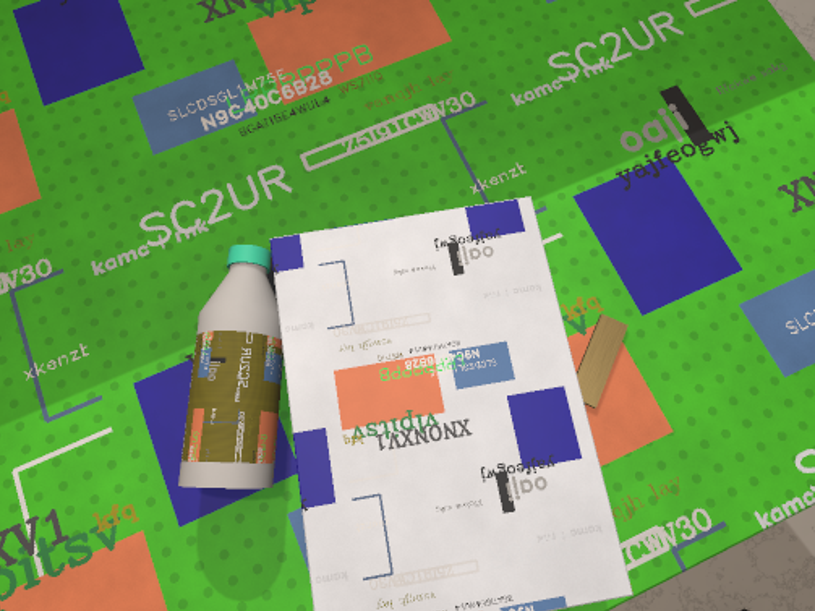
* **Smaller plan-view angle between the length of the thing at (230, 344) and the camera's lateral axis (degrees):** 89°
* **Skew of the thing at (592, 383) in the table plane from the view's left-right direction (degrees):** 64°
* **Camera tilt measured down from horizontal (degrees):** 74°
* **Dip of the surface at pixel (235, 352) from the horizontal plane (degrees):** 11°
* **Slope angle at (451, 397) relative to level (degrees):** 0°
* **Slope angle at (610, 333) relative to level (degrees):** 0°
